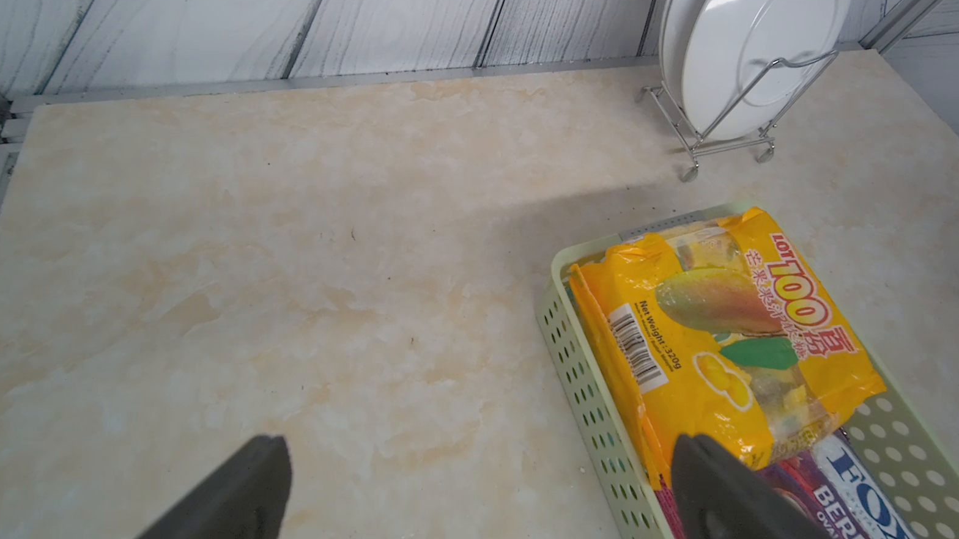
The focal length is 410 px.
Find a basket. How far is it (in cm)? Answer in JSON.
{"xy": [900, 453], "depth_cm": 27.6}
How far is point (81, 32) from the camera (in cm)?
38.6
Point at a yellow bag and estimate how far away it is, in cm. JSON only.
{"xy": [729, 353], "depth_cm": 24.6}
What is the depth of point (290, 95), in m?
0.443
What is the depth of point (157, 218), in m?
0.357
